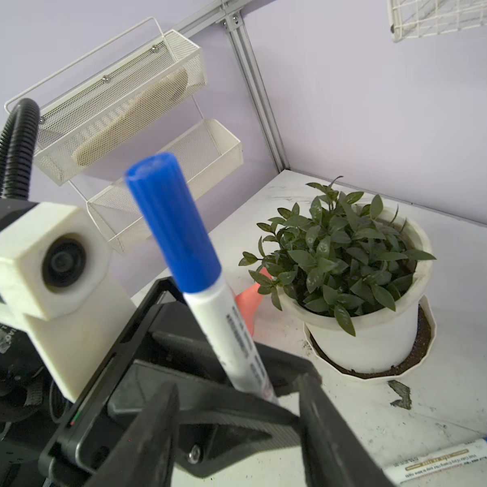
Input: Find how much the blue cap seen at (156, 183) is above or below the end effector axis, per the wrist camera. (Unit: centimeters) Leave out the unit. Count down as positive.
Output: -6.8
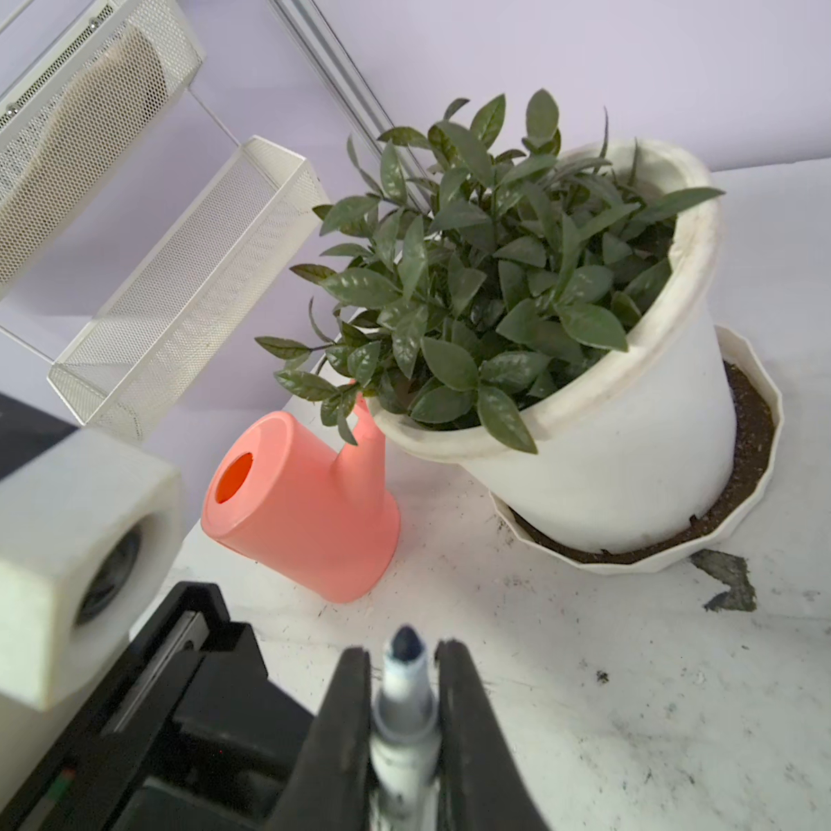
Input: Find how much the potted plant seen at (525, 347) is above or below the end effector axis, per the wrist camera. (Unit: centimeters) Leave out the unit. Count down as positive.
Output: -3.0
